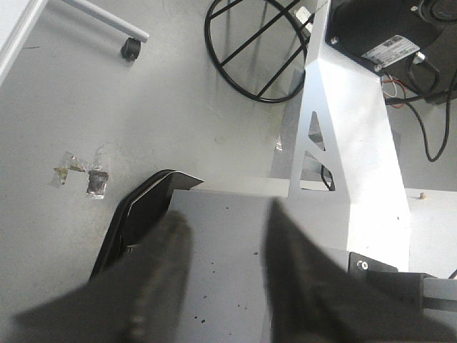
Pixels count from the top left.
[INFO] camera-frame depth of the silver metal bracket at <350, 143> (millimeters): 466
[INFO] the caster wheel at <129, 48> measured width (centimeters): 5
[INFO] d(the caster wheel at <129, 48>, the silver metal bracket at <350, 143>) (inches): 33
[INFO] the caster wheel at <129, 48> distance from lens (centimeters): 108
